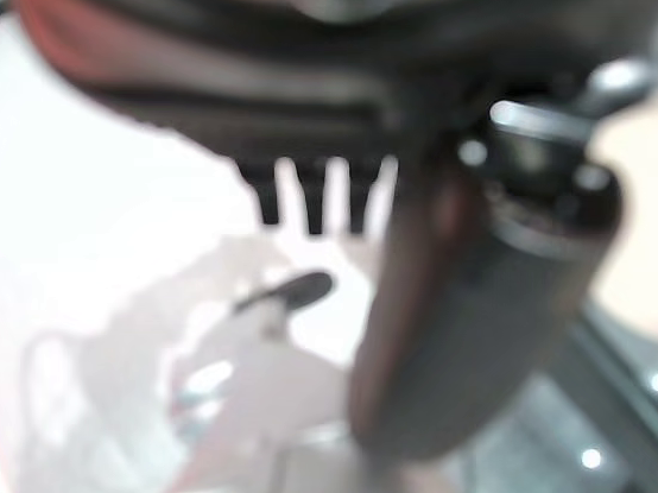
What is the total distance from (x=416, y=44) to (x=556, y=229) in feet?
0.099

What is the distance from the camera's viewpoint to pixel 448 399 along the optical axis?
0.067m

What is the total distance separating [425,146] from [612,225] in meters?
0.028

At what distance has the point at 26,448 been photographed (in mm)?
265

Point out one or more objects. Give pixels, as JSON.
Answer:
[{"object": "plate", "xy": [657, 228]}]

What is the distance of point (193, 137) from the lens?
0.206 ft

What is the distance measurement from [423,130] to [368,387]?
5.3 centimetres

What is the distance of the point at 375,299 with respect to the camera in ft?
0.236

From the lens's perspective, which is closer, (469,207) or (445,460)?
(469,207)

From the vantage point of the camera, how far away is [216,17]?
4.3cm

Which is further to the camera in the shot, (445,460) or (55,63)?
(445,460)

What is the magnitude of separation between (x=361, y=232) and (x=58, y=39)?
107 mm

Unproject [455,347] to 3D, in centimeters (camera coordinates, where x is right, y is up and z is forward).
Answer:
(2.1, -1.7, 5.8)

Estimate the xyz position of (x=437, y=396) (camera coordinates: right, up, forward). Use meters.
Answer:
(0.021, -0.029, 0.067)

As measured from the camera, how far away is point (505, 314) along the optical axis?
53 millimetres

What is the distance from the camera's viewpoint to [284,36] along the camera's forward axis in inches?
1.70

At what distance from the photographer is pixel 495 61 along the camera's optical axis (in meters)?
0.044
